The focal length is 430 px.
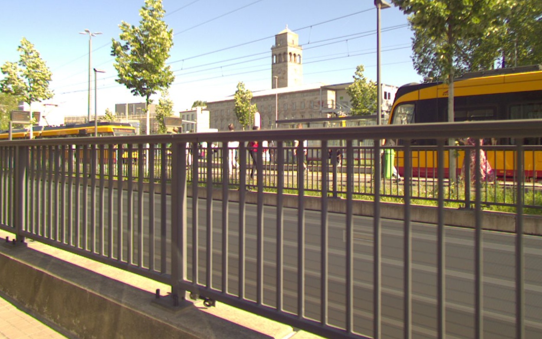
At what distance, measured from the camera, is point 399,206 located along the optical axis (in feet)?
25.0

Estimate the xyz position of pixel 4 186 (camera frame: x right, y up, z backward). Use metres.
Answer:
(-2.68, -0.16, -4.27)

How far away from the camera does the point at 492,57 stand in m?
42.1

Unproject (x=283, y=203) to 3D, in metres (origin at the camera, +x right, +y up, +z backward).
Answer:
(0.25, -0.70, -9.25)

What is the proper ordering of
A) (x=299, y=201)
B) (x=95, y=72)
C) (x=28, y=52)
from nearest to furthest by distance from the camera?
(x=299, y=201) < (x=95, y=72) < (x=28, y=52)

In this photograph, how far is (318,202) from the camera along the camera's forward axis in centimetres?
865

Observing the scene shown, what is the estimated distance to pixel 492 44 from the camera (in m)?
42.6

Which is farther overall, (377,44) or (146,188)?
(146,188)

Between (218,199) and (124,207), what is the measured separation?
4.05m

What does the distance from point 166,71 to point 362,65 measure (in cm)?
1538

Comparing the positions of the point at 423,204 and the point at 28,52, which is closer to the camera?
the point at 423,204

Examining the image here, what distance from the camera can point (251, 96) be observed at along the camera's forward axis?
32.7 m

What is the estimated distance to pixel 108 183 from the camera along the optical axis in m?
13.8

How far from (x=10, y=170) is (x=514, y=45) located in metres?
46.5

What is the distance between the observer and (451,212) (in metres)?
7.05

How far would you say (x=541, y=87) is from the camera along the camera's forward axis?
11.7 metres

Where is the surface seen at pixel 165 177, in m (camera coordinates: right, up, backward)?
(-3.17, -0.22, -12.99)

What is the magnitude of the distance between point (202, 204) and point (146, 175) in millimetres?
3530

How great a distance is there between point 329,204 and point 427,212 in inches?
72.4

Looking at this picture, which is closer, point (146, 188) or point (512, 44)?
point (146, 188)

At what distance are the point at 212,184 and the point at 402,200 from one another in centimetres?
460

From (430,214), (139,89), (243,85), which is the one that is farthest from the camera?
(243,85)

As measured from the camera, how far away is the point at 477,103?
41.5ft
